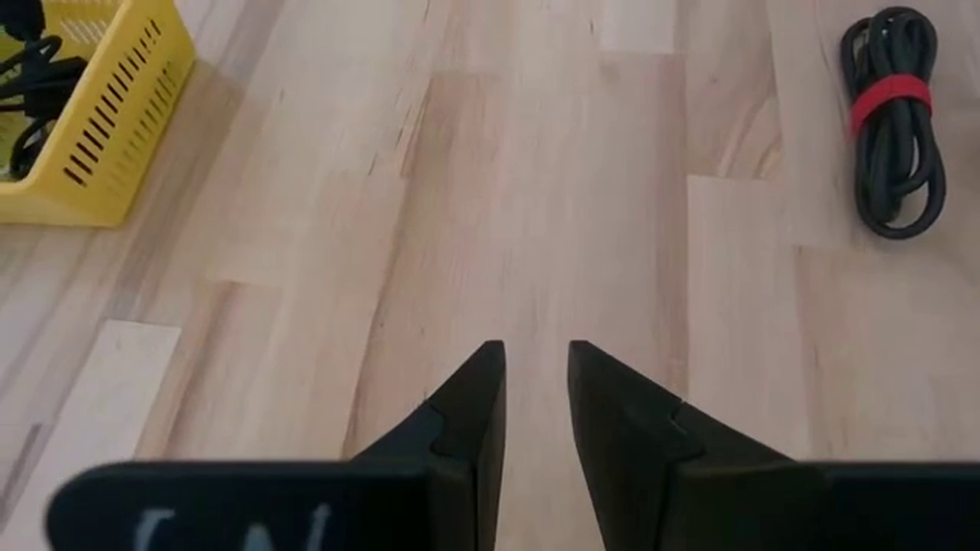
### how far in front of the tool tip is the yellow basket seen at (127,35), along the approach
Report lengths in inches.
6.8

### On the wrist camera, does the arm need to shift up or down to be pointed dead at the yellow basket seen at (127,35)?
up

